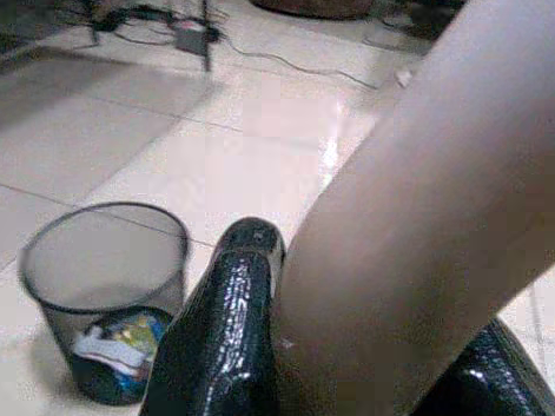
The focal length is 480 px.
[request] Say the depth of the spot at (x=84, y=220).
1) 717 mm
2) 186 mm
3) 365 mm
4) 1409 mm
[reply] 1
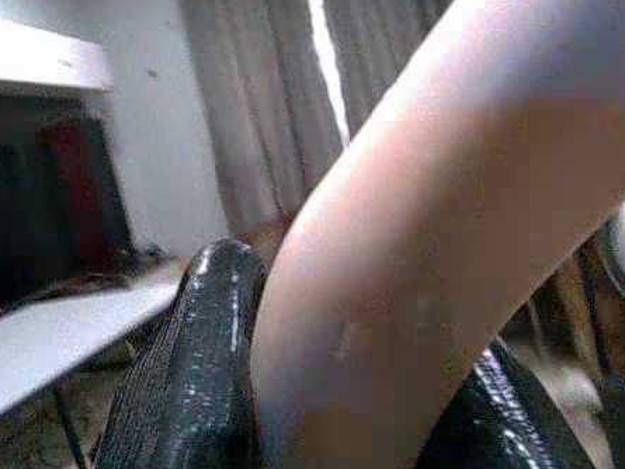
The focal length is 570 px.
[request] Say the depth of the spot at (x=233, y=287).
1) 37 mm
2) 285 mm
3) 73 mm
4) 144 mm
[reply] 3
